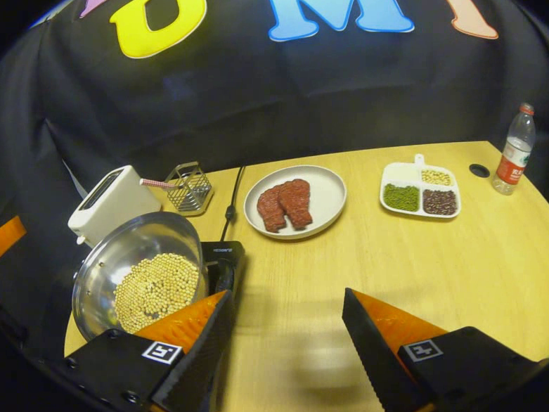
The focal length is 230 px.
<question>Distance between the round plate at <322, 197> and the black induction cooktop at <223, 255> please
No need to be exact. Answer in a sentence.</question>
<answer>Going straight from the round plate at <322, 197> to the black induction cooktop at <223, 255> covers 0.24 m.</answer>
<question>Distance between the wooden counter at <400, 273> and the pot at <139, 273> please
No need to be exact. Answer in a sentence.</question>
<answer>Going straight from the wooden counter at <400, 273> to the pot at <139, 273> covers 0.40 m.</answer>
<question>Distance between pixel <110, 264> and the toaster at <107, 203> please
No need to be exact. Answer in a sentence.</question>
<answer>Going straight from pixel <110, 264> to the toaster at <107, 203> covers 0.17 m.</answer>
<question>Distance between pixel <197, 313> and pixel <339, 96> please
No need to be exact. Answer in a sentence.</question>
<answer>Going straight from pixel <197, 313> to pixel <339, 96> covers 0.56 m.</answer>
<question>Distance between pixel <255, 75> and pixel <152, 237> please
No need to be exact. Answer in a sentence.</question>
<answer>Going straight from pixel <255, 75> to pixel <152, 237> covers 0.46 m.</answer>
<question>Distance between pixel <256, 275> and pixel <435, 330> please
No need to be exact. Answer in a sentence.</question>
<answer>Going straight from pixel <256, 275> to pixel <435, 330> covers 0.31 m.</answer>
